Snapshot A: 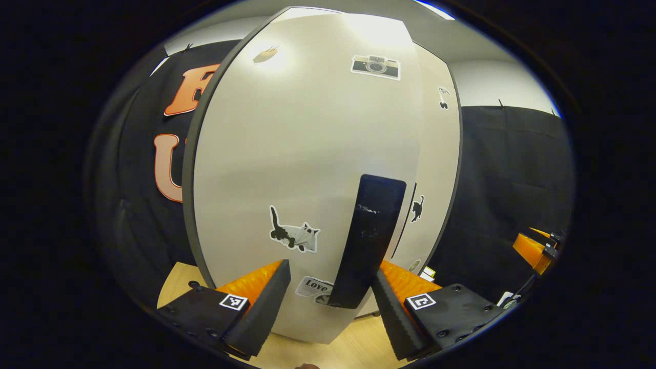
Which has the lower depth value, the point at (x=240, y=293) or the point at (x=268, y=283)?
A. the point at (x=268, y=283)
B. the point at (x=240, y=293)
B
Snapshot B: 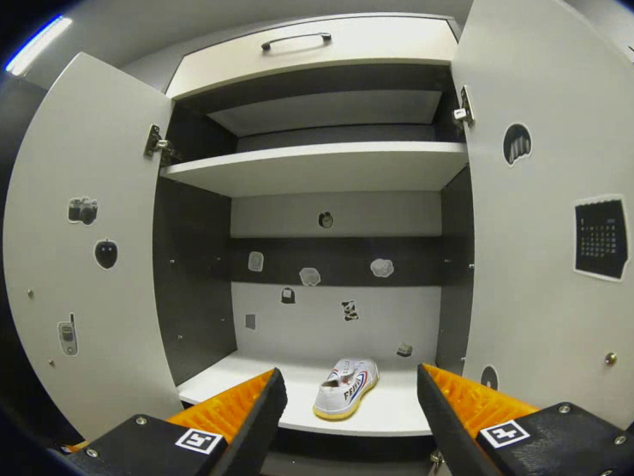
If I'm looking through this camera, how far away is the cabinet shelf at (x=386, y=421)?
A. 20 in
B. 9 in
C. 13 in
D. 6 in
C
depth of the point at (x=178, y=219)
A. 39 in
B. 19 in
B
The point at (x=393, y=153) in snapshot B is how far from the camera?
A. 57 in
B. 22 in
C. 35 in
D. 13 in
D
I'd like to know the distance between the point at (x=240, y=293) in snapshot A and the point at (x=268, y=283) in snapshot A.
1 in
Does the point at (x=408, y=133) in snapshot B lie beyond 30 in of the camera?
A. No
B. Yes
A
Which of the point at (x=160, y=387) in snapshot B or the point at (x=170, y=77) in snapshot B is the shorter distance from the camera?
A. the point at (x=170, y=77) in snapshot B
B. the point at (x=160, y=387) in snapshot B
B
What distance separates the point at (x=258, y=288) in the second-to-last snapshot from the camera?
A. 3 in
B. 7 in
A
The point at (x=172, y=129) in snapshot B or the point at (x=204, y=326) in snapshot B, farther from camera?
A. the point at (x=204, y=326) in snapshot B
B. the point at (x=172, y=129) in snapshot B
A
